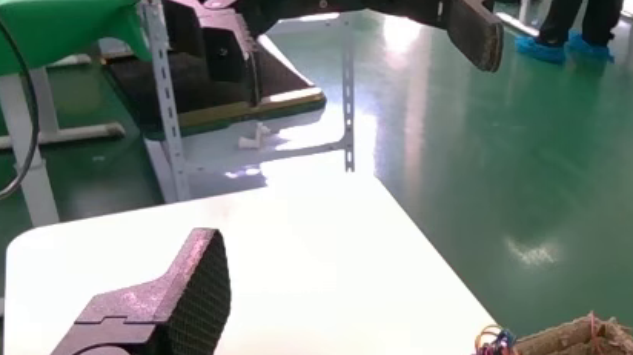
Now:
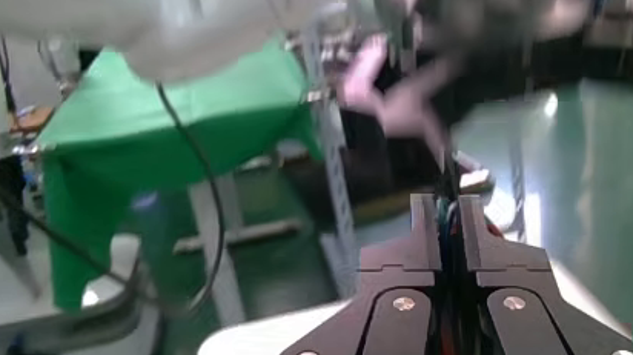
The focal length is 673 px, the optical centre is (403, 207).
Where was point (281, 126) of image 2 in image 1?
[104, 22]
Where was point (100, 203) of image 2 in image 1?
out of view
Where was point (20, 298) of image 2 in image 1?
out of view
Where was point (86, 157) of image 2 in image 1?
out of view
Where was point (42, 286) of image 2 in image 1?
out of view
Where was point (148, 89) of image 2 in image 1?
out of view
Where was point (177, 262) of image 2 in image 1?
out of view
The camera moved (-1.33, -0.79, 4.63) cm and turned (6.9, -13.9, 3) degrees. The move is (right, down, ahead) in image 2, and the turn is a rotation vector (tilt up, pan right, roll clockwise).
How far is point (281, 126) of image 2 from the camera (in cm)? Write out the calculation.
Match in image 1: (104, 22)
Lens distortion: small
Corrected for the turn = (104, 22) rotated by (-6.9, 13.9, -3) degrees = (282, 127)
Shift in x = 282 - 281 = 1 px, too small to triangulate
Estimated depth ≈ 145.8 cm
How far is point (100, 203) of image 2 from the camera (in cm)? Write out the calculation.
Match in image 1: out of view, so can't triangulate
Estimated depth ≈ 152.8 cm
